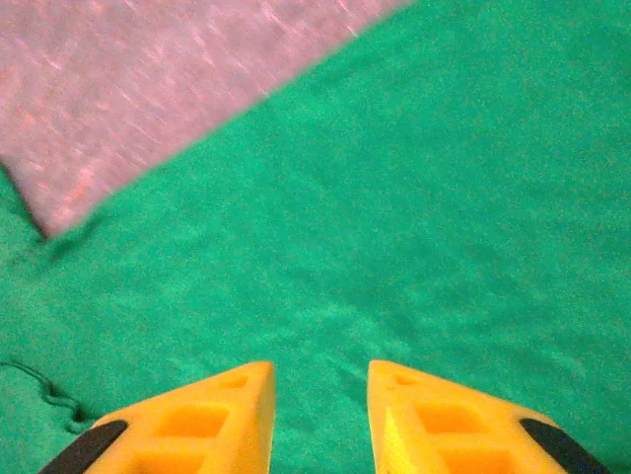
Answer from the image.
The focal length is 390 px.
Which one is closer to the lens, the shirt @ <414, 197> or the surface at <203, 44>, in this image? The shirt @ <414, 197>.
How far is the surface at <356, 295> located from the shirt @ <414, 197>? 5.4 cm.
From the camera's point of view, which is nearer: the surface at <214, 303> or the surface at <453, 178>? The surface at <453, 178>.
Tell me the distance between the camera and the surface at <356, 295>. 18.8 cm.
In this picture, how far from the camera is the surface at <428, 340>? 17.3 cm.
How far does the camera sit from the surface at <399, 197>? 18.0 cm.
Can you estimate how far the surface at <453, 178> is from the surface at <399, 197>? 2.5 cm.
Compute the norm of the vector from the surface at <214, 303> to the surface at <223, 181>. 7.1 cm.
